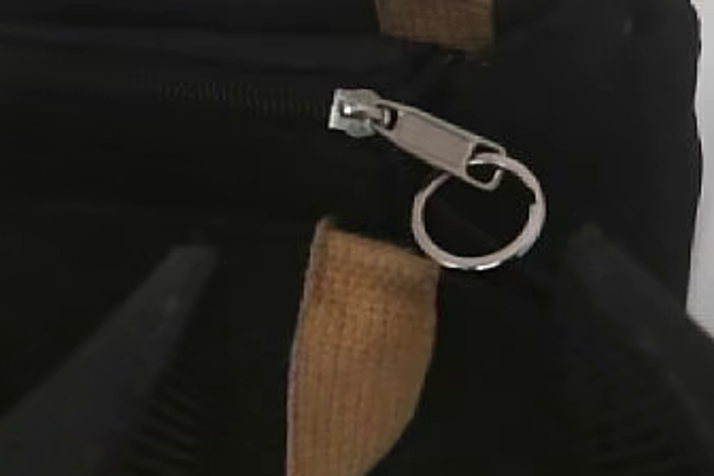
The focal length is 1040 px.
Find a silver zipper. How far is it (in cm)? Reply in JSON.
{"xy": [362, 113], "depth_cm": 18.6}
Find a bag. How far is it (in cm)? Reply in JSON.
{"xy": [111, 266], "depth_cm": 20.6}
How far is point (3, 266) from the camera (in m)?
0.212
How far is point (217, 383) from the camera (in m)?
0.114
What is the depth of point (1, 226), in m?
0.207
